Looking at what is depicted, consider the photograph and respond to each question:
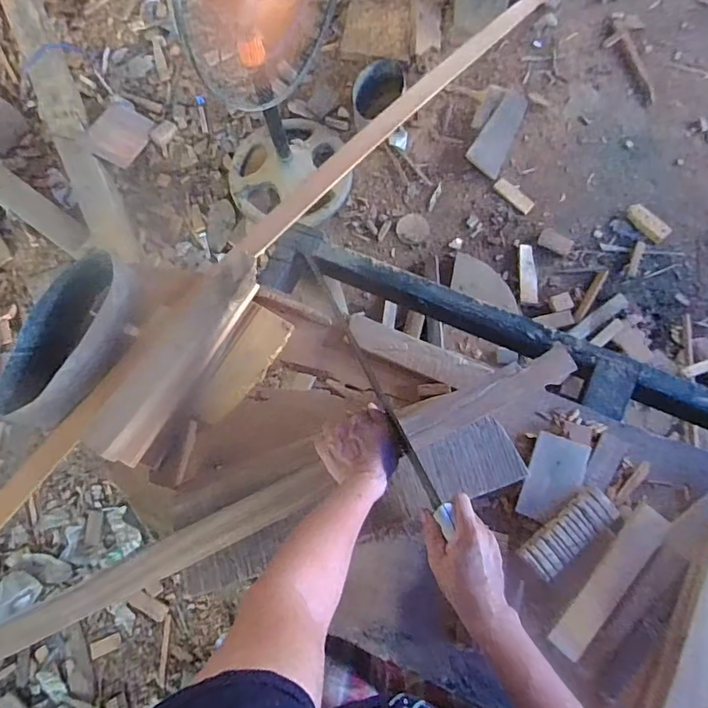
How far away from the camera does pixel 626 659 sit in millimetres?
595

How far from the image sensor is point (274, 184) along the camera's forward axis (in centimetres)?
150.6

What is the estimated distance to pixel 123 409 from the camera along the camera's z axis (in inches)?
26.66

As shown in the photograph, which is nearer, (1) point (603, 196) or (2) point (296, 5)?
(1) point (603, 196)

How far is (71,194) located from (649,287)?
1.86 m

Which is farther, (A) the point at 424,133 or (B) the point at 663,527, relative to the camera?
(A) the point at 424,133

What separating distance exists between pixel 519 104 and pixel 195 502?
158.6 centimetres

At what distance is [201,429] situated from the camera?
72.7 cm

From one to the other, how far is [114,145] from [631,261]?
1.67 m

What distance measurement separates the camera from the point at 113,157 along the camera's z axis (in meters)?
1.63

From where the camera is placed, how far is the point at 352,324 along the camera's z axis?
2.464 ft

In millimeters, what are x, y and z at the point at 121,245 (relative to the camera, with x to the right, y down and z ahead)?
(-747, -347, 1586)

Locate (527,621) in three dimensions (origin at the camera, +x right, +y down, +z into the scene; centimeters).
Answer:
(22.0, 33.9, 62.6)

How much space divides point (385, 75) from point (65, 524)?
1.69 metres

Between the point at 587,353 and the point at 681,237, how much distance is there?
3.412 ft

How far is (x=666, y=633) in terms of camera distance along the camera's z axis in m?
0.59

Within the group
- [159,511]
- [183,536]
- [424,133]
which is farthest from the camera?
[424,133]

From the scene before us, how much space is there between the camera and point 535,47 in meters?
1.69

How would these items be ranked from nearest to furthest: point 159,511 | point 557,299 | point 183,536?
point 183,536
point 159,511
point 557,299

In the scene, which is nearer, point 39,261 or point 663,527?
point 663,527

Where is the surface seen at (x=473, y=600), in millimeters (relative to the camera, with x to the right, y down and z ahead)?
(122, 251, 504)

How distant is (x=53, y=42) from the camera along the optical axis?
1.78 metres

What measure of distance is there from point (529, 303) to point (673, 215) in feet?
1.73
